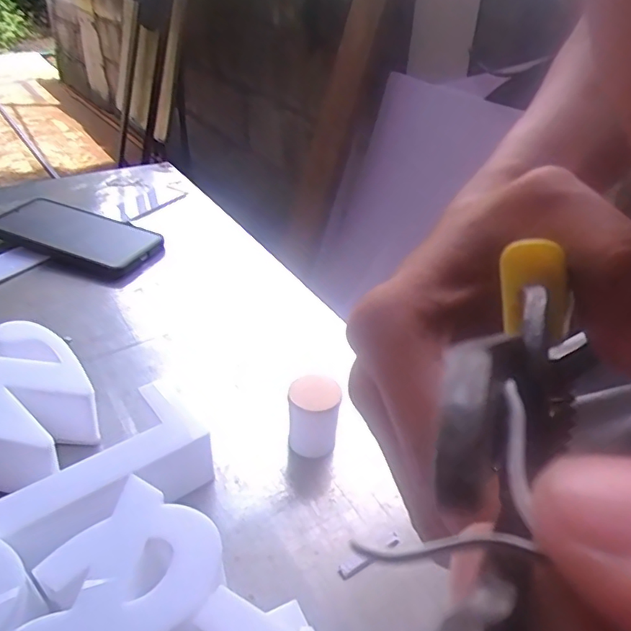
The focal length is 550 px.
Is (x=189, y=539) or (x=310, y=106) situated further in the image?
(x=310, y=106)

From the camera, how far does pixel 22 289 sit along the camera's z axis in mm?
483

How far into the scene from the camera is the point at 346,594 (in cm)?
27.7

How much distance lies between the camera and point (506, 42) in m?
0.98

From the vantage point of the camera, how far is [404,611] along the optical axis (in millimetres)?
271

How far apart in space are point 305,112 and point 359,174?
344 millimetres

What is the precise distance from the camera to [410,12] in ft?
3.52

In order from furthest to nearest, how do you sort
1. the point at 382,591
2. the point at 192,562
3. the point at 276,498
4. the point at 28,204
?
the point at 28,204 → the point at 276,498 → the point at 382,591 → the point at 192,562

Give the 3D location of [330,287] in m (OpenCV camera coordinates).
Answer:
(0.036, -0.068, 1.339)

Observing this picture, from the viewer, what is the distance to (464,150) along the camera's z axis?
4.146 feet

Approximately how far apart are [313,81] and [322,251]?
46.2 cm

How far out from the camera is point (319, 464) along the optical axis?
13.50 inches

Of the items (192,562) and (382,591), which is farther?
(382,591)

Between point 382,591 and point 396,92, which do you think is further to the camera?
point 396,92

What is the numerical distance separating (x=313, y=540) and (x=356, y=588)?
0.03 metres

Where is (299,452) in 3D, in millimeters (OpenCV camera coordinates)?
(-10, 87, 350)

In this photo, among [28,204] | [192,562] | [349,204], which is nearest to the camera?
[192,562]

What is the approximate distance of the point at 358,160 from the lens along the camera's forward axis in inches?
48.42

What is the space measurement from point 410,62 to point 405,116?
0.361 feet

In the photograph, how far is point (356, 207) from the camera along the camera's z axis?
50.41 inches

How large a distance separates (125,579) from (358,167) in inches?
43.87

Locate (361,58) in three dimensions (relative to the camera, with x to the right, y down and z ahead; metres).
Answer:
(0.098, -0.543, 1.156)

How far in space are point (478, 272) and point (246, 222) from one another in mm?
1285
